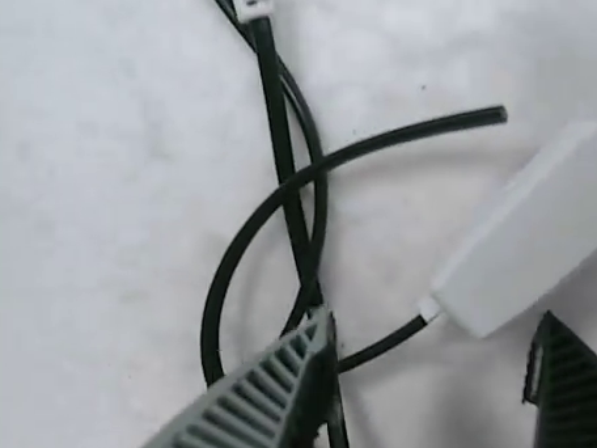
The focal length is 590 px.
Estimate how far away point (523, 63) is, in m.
0.138
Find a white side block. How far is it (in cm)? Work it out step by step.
Pixel: (576, 193)
Endpoints: (501, 195), (571, 273)
Apparent size = √((571 − 501)² + (273 − 195)²) = 105 px
Real size ≈ 2.2 cm
Distance from the camera = focal length × real size ÷ apparent size = 590 × 2.2 ÷ 105 = 12.4 cm
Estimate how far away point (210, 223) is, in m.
0.166
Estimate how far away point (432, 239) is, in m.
0.152
